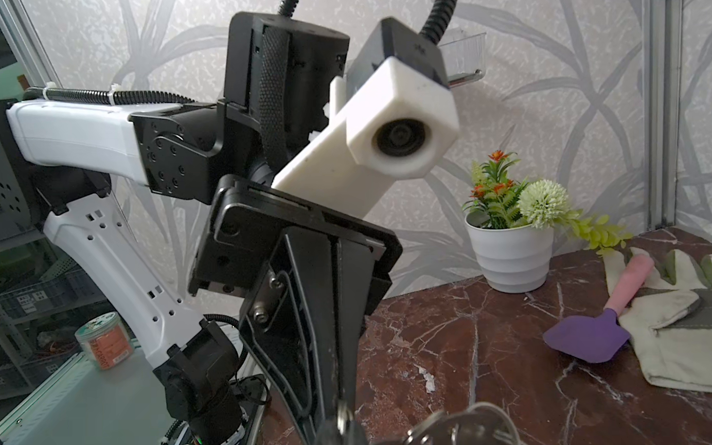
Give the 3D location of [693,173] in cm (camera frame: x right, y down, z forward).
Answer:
(56.1, -7.5, 61.9)

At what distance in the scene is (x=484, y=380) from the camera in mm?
434

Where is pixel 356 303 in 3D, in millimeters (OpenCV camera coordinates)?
(0, 32, 145)

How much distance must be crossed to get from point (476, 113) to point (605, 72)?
0.716 ft

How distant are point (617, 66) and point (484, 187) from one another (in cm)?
31.5

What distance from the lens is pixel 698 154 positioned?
604 millimetres

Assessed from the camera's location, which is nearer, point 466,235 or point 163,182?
point 163,182

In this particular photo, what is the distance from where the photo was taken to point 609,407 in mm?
366

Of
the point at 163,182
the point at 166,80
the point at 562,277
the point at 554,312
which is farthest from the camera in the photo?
the point at 166,80

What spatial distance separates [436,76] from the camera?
130 millimetres

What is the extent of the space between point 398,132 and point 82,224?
0.378 m

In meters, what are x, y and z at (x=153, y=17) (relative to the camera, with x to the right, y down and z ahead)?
(-0.354, -0.332, 0.598)

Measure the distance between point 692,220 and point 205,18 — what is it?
903 millimetres

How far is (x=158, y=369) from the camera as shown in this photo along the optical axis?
0.374m

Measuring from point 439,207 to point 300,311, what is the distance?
596 millimetres

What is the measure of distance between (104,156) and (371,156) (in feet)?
0.815

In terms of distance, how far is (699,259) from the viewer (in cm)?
53.0

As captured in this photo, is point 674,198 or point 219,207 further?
point 674,198

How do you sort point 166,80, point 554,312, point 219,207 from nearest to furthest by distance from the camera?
point 219,207, point 554,312, point 166,80

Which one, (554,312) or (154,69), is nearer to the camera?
(554,312)

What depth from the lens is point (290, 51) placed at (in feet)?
0.641

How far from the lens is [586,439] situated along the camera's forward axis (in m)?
0.343

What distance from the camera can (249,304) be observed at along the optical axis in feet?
0.546
